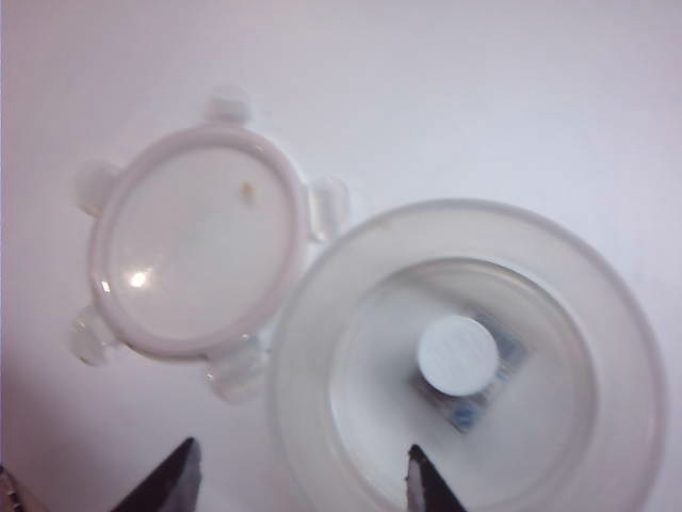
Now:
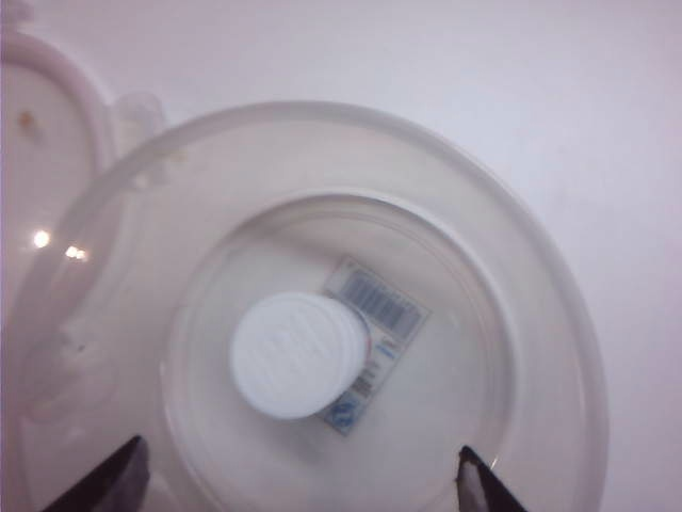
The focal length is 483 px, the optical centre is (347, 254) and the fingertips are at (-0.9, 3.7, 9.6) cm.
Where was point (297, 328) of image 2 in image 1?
[462, 339]
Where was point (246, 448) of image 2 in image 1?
[386, 435]
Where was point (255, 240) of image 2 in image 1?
[402, 285]
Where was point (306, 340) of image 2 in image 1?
[468, 348]
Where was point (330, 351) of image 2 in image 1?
[484, 356]
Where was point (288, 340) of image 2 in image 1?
[456, 346]
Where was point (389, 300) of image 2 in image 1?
[503, 337]
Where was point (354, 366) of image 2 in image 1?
[492, 373]
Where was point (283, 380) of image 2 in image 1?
[452, 371]
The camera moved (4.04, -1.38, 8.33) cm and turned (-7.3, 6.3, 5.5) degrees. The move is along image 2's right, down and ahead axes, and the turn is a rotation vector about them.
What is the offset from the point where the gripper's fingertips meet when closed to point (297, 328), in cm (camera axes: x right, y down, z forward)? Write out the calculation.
Same point in image 1: (462, 339)
Lens distortion: small
Without the rotation = (462, 339) rotated by (7.3, -6.3, -5.5) degrees = (410, 267)
Disparity in x = 410 - 297 = 113 px
Pixels from centre = 410 - 347 = 63 px
Depth = (focal length * move right - pixels from centre * move ahead) / disparity = (483 * 4.04 - 63 * 8.33) / 113 = (1951.32 - 524.79) / 113 = 1426.53 / 113 = 12.6 cm
Right of the camera = (x - centre x) * depth / focal length = (297 - 347) * 12.6 / 483 = -1.3 cm
Down from the camera = (y - centre y) * depth / focal length = (328 - 254) * 12.6 / 483 = 1.9 cm
Offset = (right, down, depth) - fingertips = (-1.3, 1.9, 12.6) - (-0.9, 3.7, 9.6) = (-0.4, -1.8, 3.0) cm
Between the fingers? no
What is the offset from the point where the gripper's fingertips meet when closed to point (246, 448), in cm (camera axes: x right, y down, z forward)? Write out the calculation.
Same point in image 1: (386, 435)
Lens distortion: small
Without the rotation = (386, 435) rotated by (7.3, -6.3, -5.5) degrees = (346, 365)
Disparity in x = 346 - 246 = 100 px
Pixels from centre = 346 - 347 = -1 px
Depth = (focal length * move right - pixels from centre * move ahead) / disparity = (483 * 4.04 - (-1) * 8.33) / 100 = (1951.32 - (-8.33)) / 100 = 1959.65 / 100 = 19.6 cm
Right of the camera = (x - centre x) * depth / focal length = (246 - 347) * 19.6 / 483 = -4.1 cm
Down from the camera = (y - centre y) * depth / focal length = (448 - 254) * 19.6 / 483 = 7.9 cm
Offset = (right, down, depth) - fingertips = (-4.1, 7.9, 19.6) - (-0.9, 3.7, 9.6) = (-3.2, 4.2, 10.0) cm
Between the fingers? no
